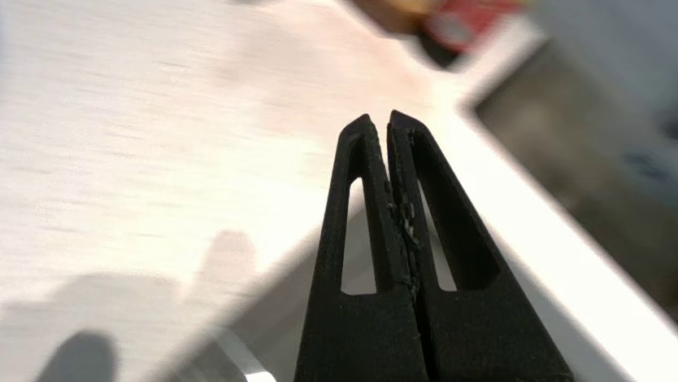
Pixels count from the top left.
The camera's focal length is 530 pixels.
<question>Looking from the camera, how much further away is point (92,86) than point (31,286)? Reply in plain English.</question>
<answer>Just about 6.4 cm.</answer>
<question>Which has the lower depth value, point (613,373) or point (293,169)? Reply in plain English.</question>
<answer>Point (293,169) is closer.</answer>
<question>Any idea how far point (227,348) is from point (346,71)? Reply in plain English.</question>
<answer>It comes to 25.4 cm.</answer>
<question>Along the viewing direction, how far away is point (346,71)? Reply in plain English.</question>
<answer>43.1 cm, roughly.</answer>
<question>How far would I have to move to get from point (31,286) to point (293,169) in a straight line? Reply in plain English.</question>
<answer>~16.3 cm</answer>
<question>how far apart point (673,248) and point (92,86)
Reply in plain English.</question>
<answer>It's about 86.9 cm.</answer>
